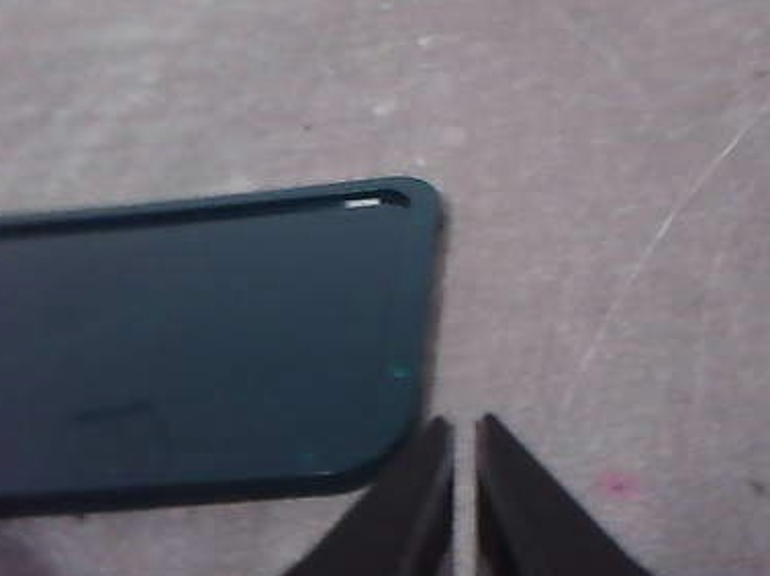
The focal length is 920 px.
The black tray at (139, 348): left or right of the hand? It's left for the black tray at (139, 348).
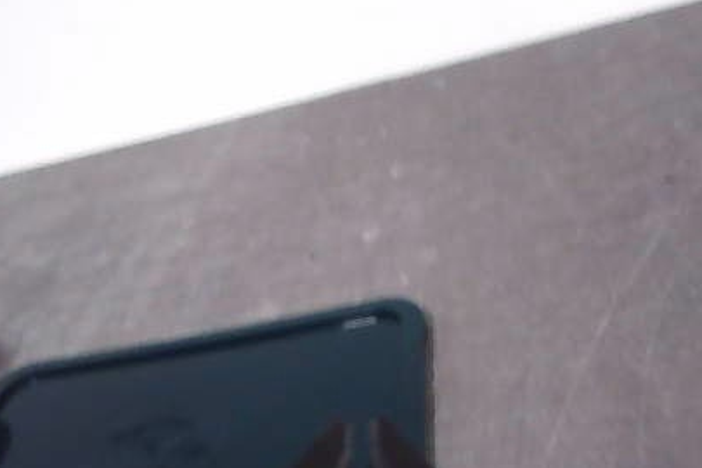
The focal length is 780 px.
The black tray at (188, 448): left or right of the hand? It's left for the black tray at (188, 448).
